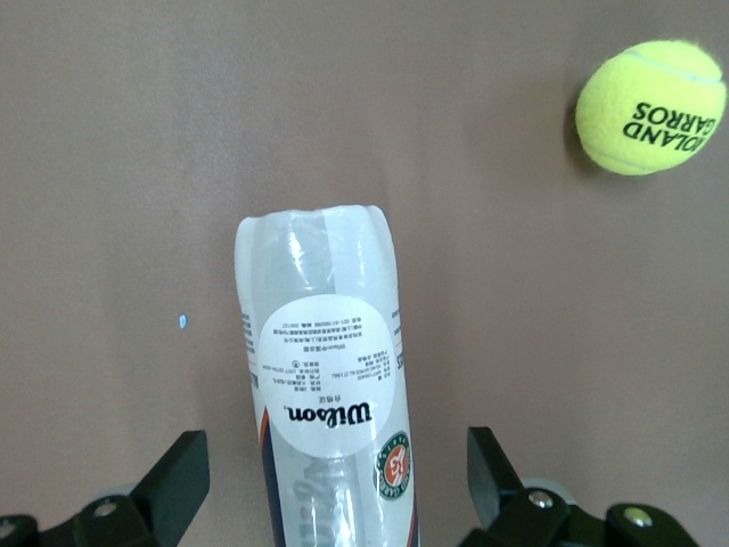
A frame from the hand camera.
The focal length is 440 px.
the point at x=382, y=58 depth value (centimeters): 24.1
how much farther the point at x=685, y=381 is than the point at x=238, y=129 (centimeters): 7.2
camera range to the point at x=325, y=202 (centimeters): 24.3
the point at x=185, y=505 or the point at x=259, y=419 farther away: point at x=259, y=419
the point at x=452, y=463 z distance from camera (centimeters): 27.4
